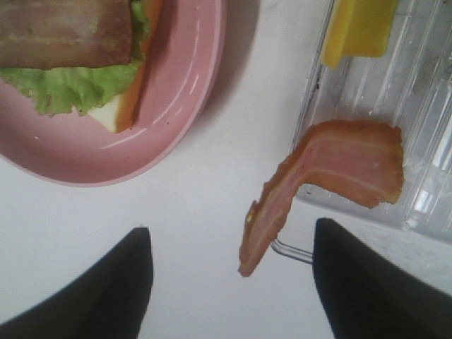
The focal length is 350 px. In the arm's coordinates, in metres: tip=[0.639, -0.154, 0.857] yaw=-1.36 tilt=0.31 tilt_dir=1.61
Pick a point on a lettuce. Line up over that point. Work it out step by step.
Lettuce: at (60, 88)
Going straight down, the gripper lands at: (274, 158)
Offset right in the image ≈ -0.127 m
Offset up in the image ≈ 0.039 m
Image right, in the arm's axes = (cos(yaw), sin(yaw)) = (cos(-1.36), sin(-1.36)) = (0.209, -0.978)
Image up, in the arm's axes = (-sin(yaw), cos(yaw)) = (0.978, 0.209)
Move = offset right × image right + offset up × image up = -0.127 × (0.209, -0.978) + 0.039 × (0.978, 0.209) = (0.012, 0.132) m
Target = tip + move = (0.639, -0.154) + (0.012, 0.132) = (0.651, -0.022) m
Distance to move = √(0.012² + 0.132²) = 0.133 m
Already lined up (within 0.02 m)? 0.133 ≥ 0.02, so no
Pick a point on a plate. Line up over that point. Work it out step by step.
Plate: at (63, 148)
Going straight down, the gripper lands at: (274, 158)
Offset right in the image ≈ -0.144 m
Offset up in the image ≈ -0.004 m
Image right, in the arm's axes = (cos(yaw), sin(yaw)) = (cos(-1.36), sin(-1.36)) = (0.209, -0.978)
Image up, in the arm's axes = (-sin(yaw), cos(yaw)) = (0.978, 0.209)
Move = offset right × image right + offset up × image up = -0.144 × (0.209, -0.978) + (-0.004) × (0.978, 0.209) = (-0.034, 0.140) m
Target = tip + move = (0.639, -0.154) + (-0.034, 0.140) = (0.605, -0.014) m
Distance to move = √((-0.034)² + 0.140²) = 0.144 m
Already lined up (within 0.02 m)? 0.144 ≥ 0.02, so no
